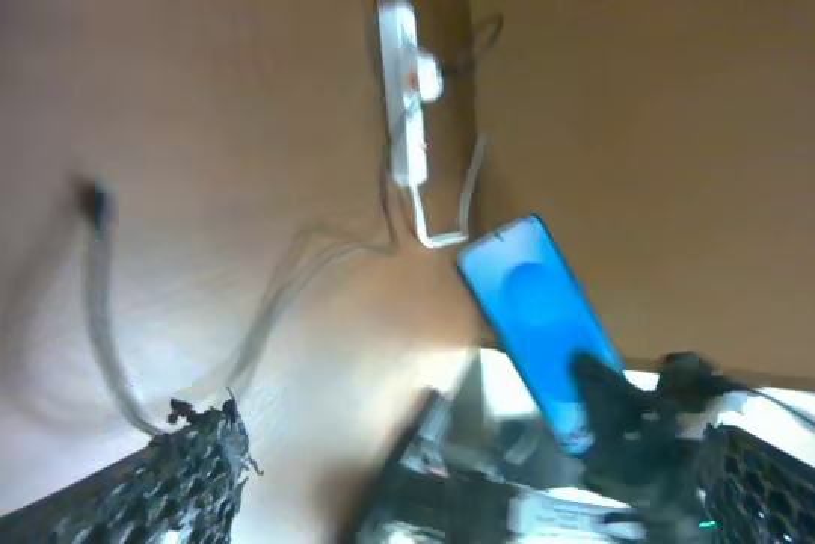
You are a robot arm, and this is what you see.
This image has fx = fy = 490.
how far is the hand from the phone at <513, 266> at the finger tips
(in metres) 0.245 m.
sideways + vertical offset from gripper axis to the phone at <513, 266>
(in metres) 0.022 m right, then 0.072 m down.
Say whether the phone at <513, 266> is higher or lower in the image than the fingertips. Higher.
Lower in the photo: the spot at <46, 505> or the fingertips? The spot at <46, 505>.
